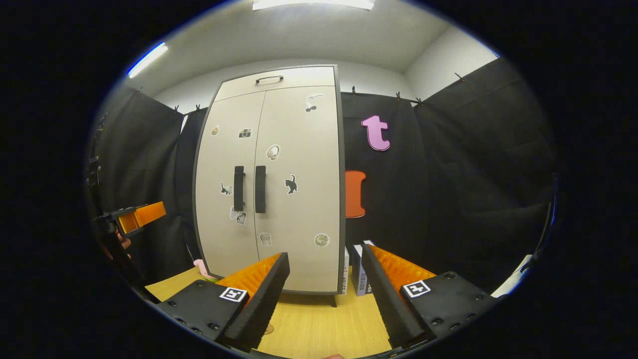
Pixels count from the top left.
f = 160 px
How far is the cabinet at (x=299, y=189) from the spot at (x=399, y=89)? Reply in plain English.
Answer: 2.114 m
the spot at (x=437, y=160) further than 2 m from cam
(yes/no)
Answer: no
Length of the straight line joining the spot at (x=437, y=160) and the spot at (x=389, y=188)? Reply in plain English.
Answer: ~0.430 m
